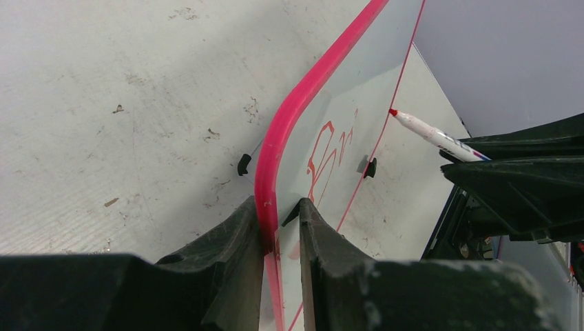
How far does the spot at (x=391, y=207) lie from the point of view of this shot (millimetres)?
488 mm
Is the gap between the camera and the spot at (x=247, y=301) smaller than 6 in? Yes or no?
yes
